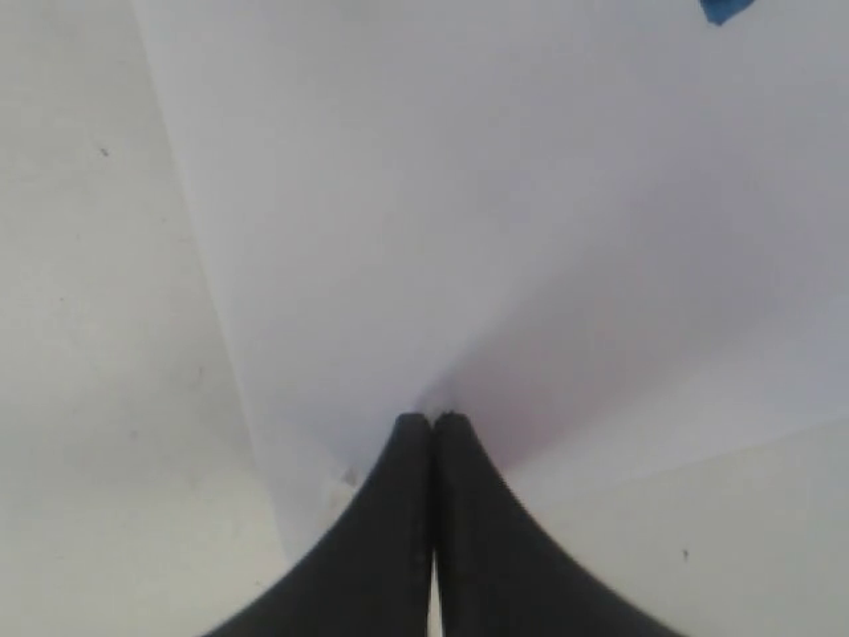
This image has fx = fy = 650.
Distance the end effector must still advance to draw level with the paper at (561, 218), in meters?
Answer: 0.020
right shift needed to reach the paper at (561, 218)?
Answer: yes
I'd like to know the vertical offset, gripper frame, from my fingers' line to the paper at (561, 218). (in meters)
Answer: up 0.041
